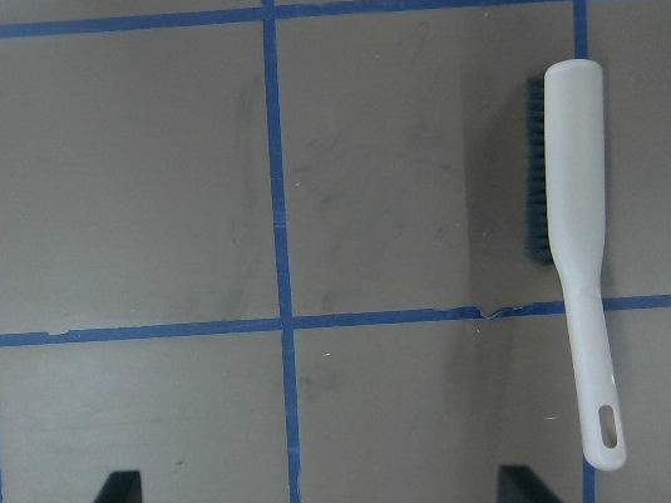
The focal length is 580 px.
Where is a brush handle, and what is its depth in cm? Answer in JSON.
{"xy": [573, 82], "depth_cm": 39.2}
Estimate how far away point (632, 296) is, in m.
0.460
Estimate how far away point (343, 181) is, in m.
0.453
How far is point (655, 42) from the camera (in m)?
0.440
